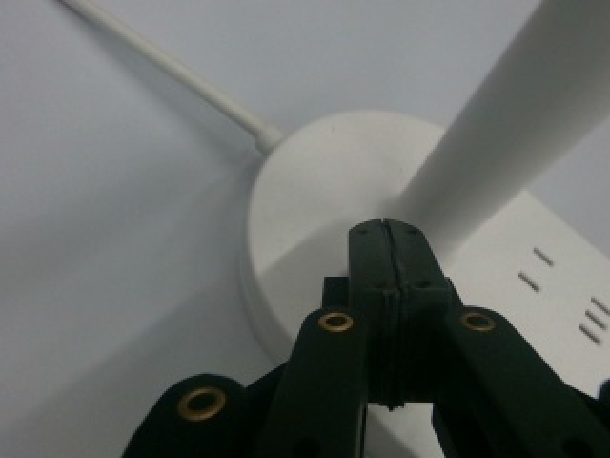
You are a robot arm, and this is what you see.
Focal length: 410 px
[request] distance camera the spot at pixel (580, 298)
(Unit: mm)
[reply] approx. 126 mm
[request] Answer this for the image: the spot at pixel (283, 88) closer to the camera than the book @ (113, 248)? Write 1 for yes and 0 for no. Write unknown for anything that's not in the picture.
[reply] unknown
